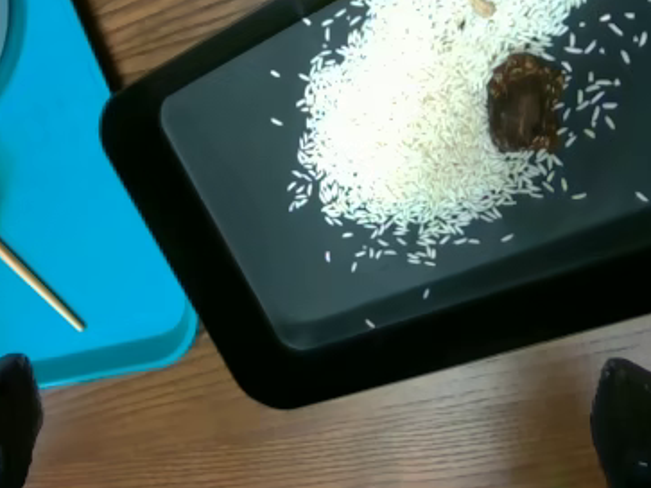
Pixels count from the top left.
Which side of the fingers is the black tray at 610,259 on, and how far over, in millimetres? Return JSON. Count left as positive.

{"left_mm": -139}

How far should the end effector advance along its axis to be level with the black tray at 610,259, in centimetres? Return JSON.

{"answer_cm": 16.1}

